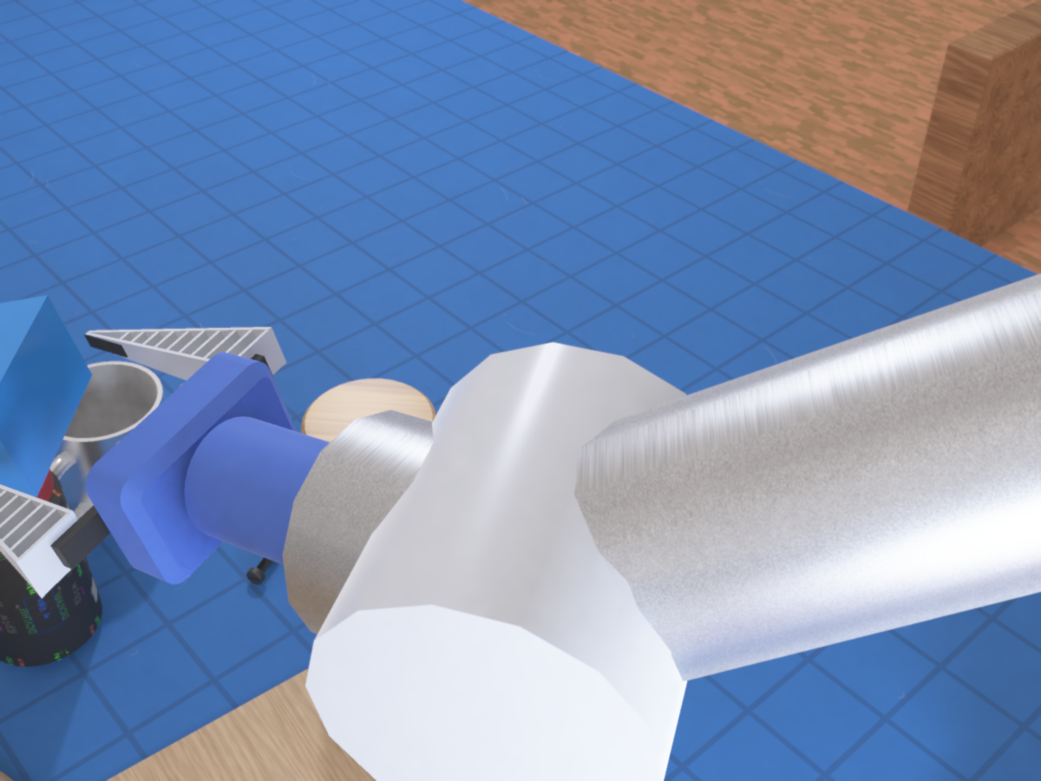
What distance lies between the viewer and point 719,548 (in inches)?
12.39

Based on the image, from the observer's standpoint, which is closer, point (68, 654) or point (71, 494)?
point (68, 654)

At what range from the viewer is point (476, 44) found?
135.0 cm

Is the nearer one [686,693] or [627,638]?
[627,638]

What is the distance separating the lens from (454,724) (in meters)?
0.336

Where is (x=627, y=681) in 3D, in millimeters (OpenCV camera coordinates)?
(28, 75, 310)

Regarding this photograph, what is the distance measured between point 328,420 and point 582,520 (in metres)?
0.351

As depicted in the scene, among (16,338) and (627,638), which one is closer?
(627,638)

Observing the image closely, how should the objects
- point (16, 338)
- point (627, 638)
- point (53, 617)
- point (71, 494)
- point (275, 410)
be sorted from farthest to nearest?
point (71, 494) → point (53, 617) → point (16, 338) → point (275, 410) → point (627, 638)

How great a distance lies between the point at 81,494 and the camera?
0.758 m

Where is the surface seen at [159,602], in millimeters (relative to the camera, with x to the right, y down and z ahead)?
(-222, 130, 733)

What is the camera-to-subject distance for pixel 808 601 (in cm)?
31.3

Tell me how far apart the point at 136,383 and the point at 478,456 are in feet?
1.650

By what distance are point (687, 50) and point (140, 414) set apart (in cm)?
278.5

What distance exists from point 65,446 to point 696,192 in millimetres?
618

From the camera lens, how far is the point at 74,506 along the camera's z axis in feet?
2.535

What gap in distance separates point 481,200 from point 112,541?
1.574 ft

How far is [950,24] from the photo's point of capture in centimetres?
346.0

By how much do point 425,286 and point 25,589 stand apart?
0.434 meters

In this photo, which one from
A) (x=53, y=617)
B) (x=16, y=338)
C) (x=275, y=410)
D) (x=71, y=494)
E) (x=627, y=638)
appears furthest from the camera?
(x=71, y=494)

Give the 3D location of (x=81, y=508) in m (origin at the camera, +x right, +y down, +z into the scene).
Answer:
(-0.279, 0.075, 0.761)

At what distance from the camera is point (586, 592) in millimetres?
316

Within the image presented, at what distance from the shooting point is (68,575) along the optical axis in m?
0.670
